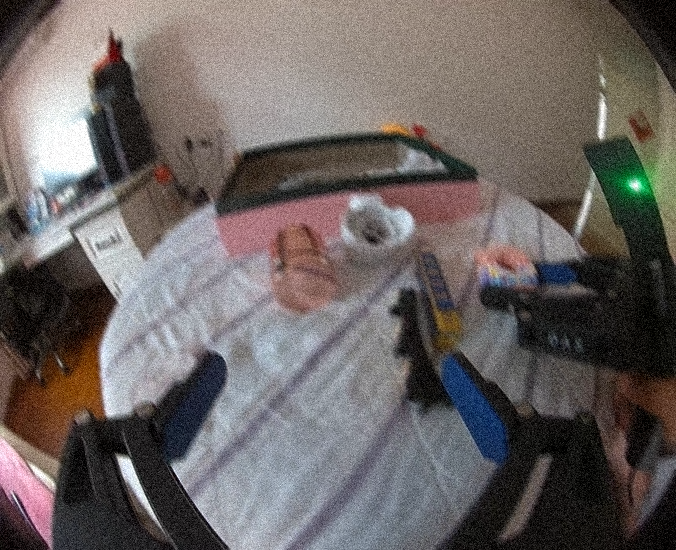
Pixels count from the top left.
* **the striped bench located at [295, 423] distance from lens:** 0.12 m.
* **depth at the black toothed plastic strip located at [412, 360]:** 0.14 m.
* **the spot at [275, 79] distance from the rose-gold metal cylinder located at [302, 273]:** 1.26 m.
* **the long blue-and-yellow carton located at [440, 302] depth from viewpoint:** 0.16 m.
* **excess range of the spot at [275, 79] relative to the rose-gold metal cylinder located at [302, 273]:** 0.79 m.
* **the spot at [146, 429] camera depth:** 0.05 m.
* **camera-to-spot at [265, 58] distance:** 0.88 m.
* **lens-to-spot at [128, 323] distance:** 0.18 m.
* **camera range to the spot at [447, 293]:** 0.16 m.
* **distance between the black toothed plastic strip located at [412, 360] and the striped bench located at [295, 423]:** 0.07 m.
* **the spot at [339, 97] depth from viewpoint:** 1.08 m.
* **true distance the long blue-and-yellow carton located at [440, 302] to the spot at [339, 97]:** 1.30 m.
